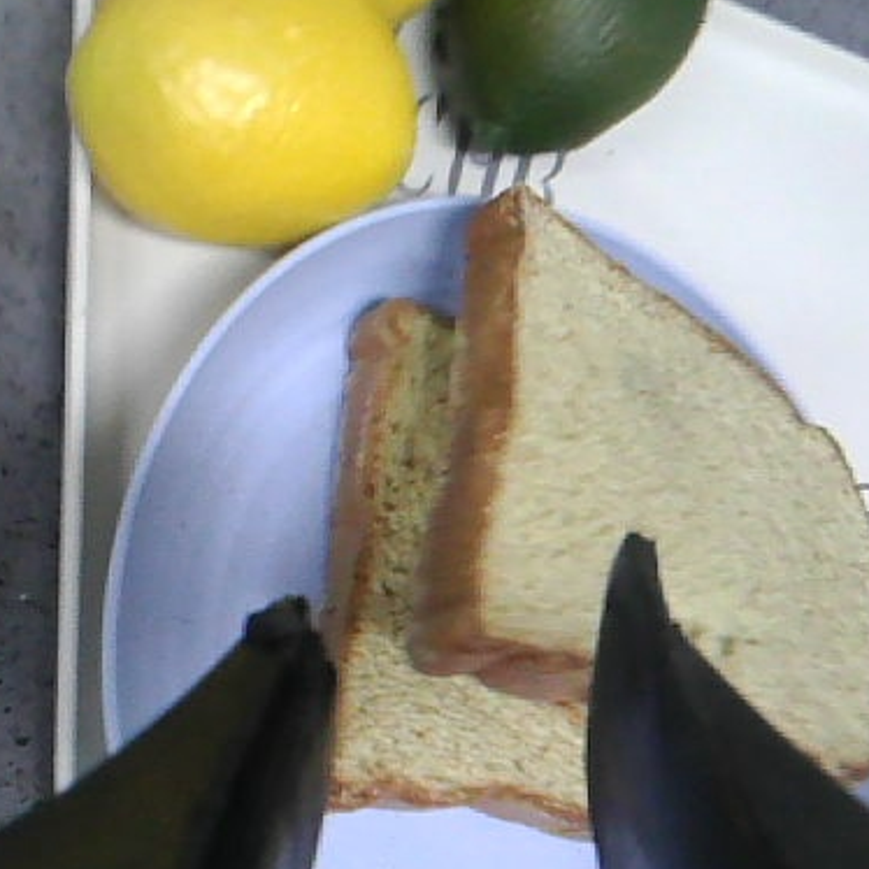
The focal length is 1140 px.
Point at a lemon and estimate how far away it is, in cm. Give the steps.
Pixel: (242, 94)
Endpoints: (68, 99), (414, 99)
Span in the image = 414 - 68 = 346 px
Actual span: about 7.1 cm
Depth = focal length * actual span / span in the image = 1140 * 7.1 / 346 = 23.4 cm
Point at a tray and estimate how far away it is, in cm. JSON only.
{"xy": [809, 182], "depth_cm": 41.1}
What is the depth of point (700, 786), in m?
0.089
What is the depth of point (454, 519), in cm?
21.5
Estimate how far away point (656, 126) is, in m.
0.370
